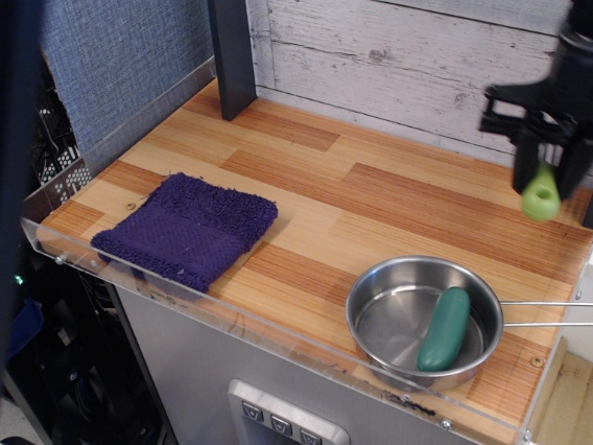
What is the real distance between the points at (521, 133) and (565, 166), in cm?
4.3
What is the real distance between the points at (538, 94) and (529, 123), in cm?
1.8
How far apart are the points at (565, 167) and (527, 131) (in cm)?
4.2
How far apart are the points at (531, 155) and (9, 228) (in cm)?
33.2
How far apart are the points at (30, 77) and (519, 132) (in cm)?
32.8
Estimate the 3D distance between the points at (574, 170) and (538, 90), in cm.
5.6
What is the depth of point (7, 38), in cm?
12.5
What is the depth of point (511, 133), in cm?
40.9
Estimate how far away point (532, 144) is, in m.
0.399
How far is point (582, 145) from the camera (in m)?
0.390
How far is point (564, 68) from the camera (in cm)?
36.5
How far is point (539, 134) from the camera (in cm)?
39.5
